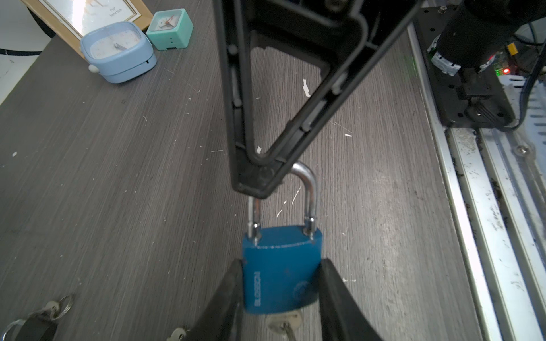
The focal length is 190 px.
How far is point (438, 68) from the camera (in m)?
0.251
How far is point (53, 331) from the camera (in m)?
0.194
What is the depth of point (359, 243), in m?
0.194
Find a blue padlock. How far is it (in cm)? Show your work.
Pixel: (281, 250)
Edges: (243, 238), (322, 238)
Size in the image = 322 - 243 = 79 px
Physical size ≈ 3.7 cm
Depth = focal length * physical size / size in the image = 190 * 3.7 / 79 = 8.9 cm
